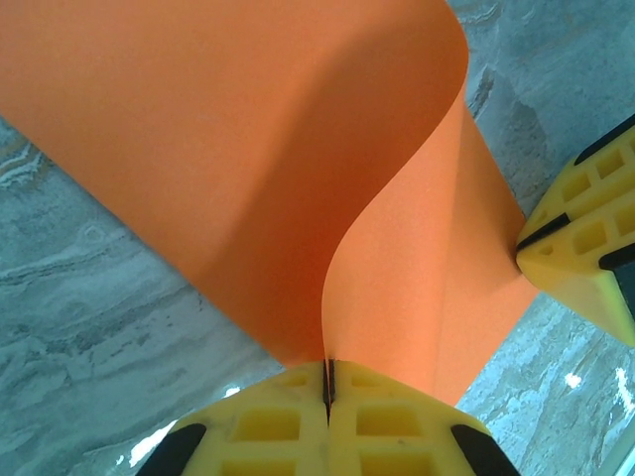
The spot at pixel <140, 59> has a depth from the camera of 7.9 cm.
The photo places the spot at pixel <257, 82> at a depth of 9.1 cm.
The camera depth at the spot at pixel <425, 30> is 10.9 cm.
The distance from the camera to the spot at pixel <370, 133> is 10.7 cm.
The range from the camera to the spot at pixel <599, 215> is 11.2 cm.
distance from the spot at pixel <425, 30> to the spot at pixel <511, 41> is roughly 3.8 cm
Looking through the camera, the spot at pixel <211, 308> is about 9.5 cm away.
